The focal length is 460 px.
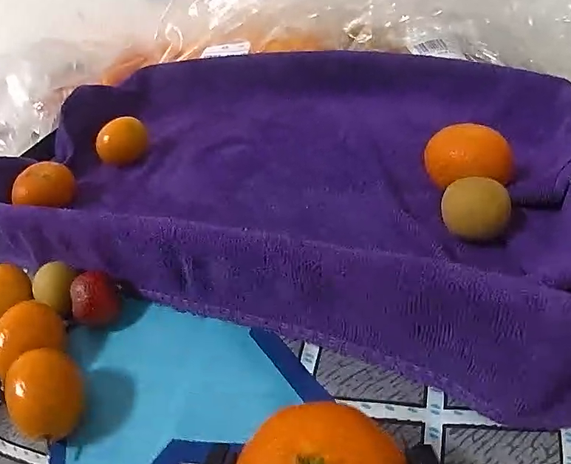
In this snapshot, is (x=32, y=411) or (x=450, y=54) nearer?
(x=32, y=411)

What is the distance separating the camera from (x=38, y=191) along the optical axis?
0.782 feet

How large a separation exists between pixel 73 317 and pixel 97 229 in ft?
0.14

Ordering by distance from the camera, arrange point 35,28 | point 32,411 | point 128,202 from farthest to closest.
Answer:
point 35,28 → point 128,202 → point 32,411

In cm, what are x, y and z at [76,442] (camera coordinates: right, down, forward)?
(-7.6, 6.9, 13.6)

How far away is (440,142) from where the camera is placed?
0.19 m

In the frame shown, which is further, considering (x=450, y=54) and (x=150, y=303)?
(x=450, y=54)

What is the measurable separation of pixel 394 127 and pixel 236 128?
10.1cm

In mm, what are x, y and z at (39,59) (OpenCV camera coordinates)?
(-245, -188, 390)

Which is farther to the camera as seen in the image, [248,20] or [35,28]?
[35,28]

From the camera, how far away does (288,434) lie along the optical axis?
0.09 metres

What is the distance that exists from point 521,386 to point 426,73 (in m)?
0.22

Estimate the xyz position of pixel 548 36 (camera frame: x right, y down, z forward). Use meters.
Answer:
(0.203, -0.173, 0.303)

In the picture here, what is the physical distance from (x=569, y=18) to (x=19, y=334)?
1.362ft

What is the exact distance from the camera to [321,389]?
0.449 ft

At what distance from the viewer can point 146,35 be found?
49.7 centimetres

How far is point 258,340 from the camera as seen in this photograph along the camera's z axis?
15.7cm

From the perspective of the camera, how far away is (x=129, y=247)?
0.17m

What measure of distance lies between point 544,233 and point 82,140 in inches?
11.43

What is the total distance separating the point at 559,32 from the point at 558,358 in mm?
319

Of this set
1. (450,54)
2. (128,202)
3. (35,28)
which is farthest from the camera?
(35,28)

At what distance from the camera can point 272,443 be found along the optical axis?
0.09 meters

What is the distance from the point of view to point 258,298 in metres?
0.15
